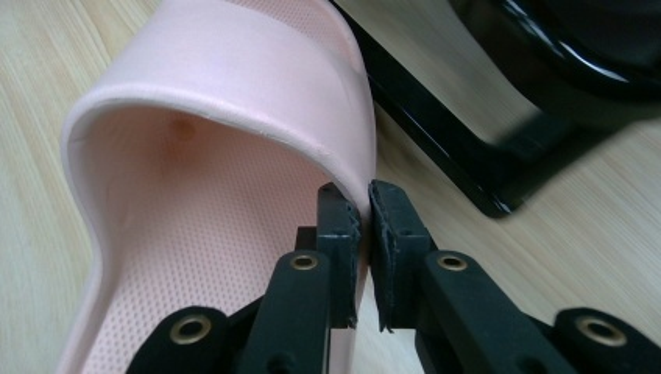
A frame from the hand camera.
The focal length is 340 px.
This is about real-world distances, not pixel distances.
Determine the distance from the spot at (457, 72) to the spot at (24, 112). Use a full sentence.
The vector from the spot at (457, 72) to the spot at (24, 112) has a length of 28.8 cm.
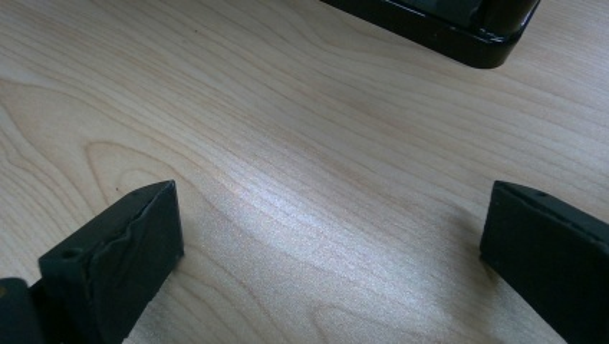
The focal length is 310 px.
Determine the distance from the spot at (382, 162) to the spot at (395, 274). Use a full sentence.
The vector from the spot at (382, 162) to the spot at (395, 274) has a length of 3.8 cm.
